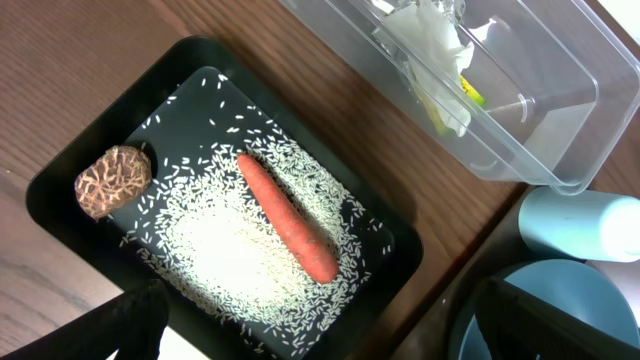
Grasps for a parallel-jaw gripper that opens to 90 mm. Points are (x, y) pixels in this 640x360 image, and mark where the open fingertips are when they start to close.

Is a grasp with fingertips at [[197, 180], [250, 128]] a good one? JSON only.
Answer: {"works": false, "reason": "misses"}

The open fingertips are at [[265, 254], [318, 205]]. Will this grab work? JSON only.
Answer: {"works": true}

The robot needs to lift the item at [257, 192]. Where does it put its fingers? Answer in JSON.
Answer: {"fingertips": [[263, 235], [304, 202]]}

